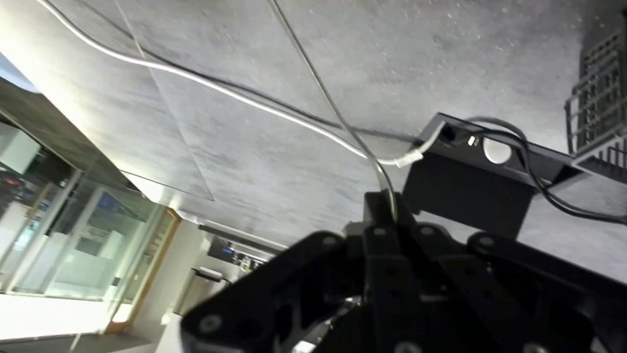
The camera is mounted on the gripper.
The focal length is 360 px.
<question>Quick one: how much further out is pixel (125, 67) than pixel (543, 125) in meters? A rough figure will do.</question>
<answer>0.2 m</answer>
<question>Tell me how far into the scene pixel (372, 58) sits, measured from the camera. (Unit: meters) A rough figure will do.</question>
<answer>0.4 m</answer>
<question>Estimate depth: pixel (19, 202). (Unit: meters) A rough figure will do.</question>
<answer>4.2 m</answer>
